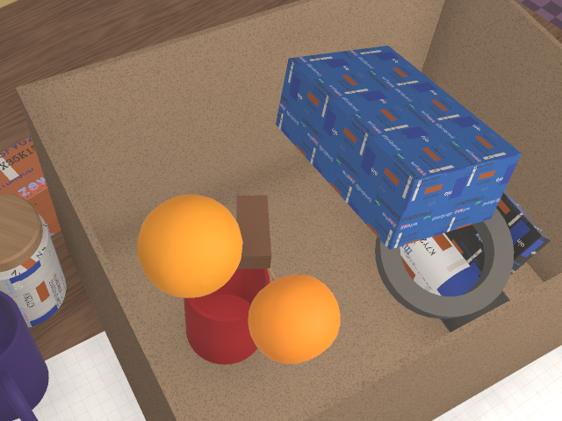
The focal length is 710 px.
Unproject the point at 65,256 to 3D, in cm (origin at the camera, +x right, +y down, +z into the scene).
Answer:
(-20.5, 4.4, 67.7)

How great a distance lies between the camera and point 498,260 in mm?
566

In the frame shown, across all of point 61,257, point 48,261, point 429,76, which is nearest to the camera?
point 48,261

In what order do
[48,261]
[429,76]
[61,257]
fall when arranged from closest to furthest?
[48,261] → [61,257] → [429,76]

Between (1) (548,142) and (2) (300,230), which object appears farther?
(2) (300,230)

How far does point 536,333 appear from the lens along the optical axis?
1.784 ft

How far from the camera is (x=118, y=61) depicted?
52.4 centimetres

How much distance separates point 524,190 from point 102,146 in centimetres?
38.9

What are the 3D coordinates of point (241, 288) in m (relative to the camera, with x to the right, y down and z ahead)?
(-0.036, 0.070, 0.644)

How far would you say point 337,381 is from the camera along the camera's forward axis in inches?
24.53

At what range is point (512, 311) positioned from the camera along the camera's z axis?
1.438ft

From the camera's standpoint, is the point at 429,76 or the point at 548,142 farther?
the point at 429,76

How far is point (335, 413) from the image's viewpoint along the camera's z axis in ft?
1.326

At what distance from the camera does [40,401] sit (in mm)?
596

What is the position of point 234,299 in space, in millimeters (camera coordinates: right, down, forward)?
(-43, 82, 657)

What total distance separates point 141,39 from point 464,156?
1.619ft

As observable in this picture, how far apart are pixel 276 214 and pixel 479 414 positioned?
26.8 cm

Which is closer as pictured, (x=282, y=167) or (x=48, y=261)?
(x=48, y=261)

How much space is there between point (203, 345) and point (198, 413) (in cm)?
5.7

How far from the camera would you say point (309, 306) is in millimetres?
511

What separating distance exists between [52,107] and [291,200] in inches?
11.07

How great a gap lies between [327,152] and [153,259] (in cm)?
15.4

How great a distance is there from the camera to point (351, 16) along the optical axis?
2.035 feet
